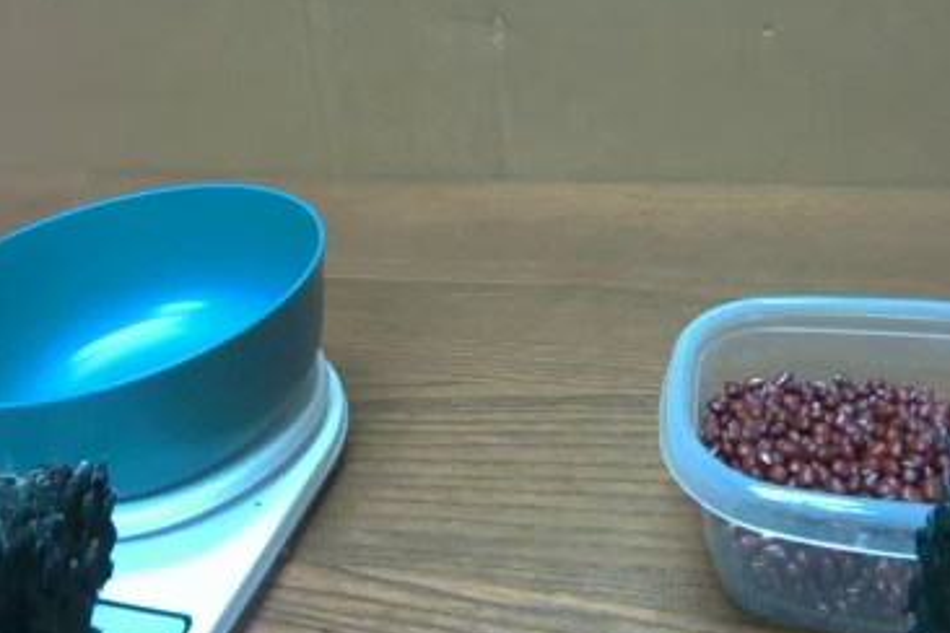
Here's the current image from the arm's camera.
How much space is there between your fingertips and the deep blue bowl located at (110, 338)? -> 36.8 cm
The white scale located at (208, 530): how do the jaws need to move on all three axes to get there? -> left 12.1 cm; down 17.3 cm; forward 16.3 cm
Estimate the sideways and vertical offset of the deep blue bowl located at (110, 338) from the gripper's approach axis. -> left 20.2 cm; down 15.6 cm
